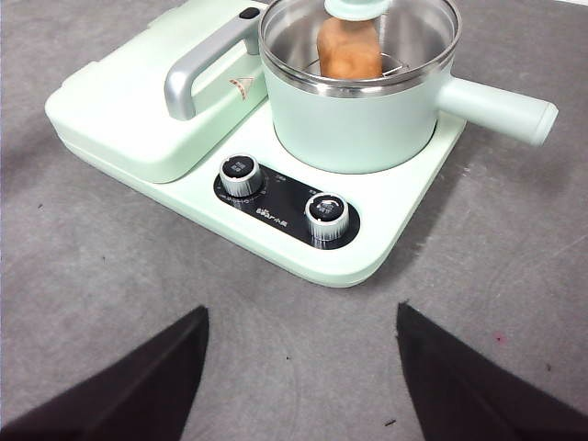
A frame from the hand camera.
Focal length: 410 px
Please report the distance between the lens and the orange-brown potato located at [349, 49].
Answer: I'd say 325 mm.
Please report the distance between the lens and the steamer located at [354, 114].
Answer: I'd say 303 mm.
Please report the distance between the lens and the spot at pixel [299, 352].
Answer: I'd say 323 mm.
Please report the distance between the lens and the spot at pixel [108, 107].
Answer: I'd say 382 mm.
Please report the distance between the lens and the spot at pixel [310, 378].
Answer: I'd say 310 mm.
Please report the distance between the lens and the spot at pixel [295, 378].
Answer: I'd say 311 mm.
